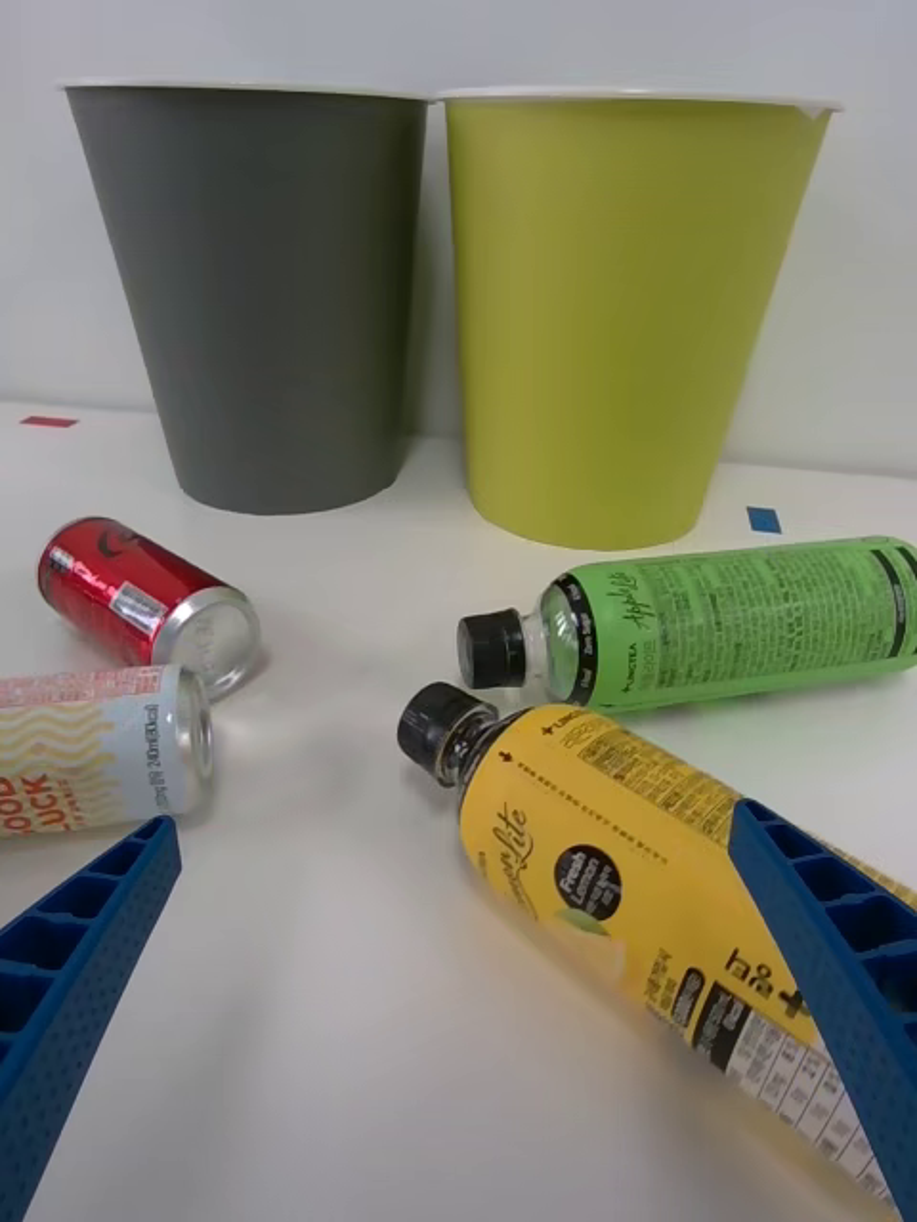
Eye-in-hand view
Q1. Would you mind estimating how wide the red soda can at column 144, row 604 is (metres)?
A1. Approximately 0.049 metres.

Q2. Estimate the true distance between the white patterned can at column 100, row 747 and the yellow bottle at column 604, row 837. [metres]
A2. Approximately 0.157 metres.

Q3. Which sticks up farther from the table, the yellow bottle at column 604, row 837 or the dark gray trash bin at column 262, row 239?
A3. The dark gray trash bin.

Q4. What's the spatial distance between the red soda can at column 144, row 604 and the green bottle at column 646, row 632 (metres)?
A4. Approximately 0.203 metres.

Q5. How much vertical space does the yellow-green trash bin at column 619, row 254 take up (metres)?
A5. Approximately 0.225 metres.

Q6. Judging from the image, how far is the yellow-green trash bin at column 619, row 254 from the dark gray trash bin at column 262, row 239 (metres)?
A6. Approximately 0.183 metres.

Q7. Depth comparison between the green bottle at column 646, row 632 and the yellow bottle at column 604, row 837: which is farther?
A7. The green bottle.

